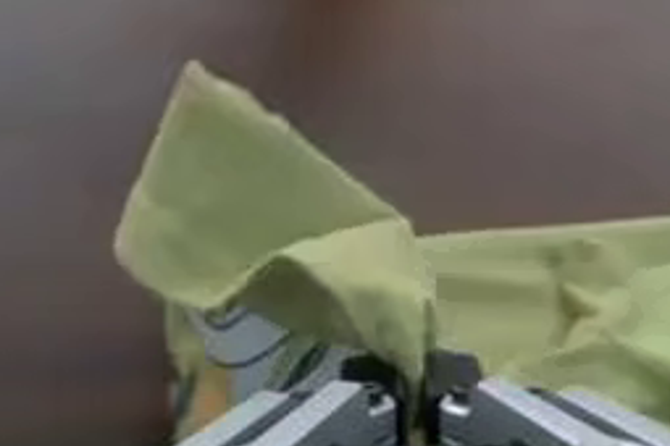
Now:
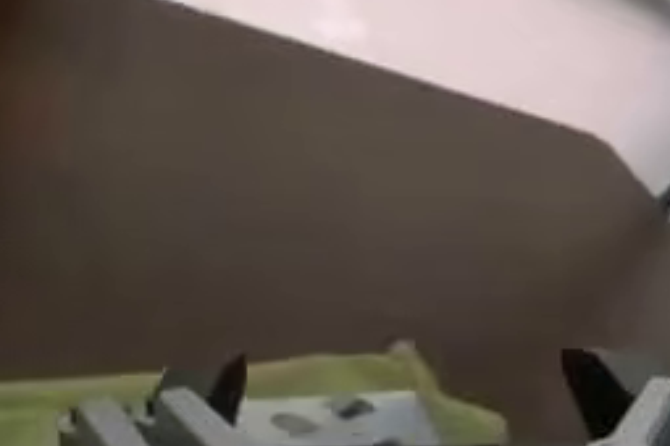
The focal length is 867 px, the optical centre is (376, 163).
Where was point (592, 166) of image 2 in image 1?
out of view
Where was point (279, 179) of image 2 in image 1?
out of view
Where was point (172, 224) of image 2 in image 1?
[610, 104]
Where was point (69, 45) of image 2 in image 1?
out of view
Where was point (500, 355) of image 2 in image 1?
out of view
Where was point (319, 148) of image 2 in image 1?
out of view
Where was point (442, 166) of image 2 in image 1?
out of view
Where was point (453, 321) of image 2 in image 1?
out of view
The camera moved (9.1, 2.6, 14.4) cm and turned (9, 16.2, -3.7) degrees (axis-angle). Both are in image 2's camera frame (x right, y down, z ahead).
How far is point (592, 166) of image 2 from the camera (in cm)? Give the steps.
Match in image 1: out of view, so can't triangulate
Depth by eye ≈ 87.9 cm
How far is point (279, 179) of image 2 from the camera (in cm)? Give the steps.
Match in image 1: out of view, so can't triangulate
Depth by eye ≈ 52.0 cm
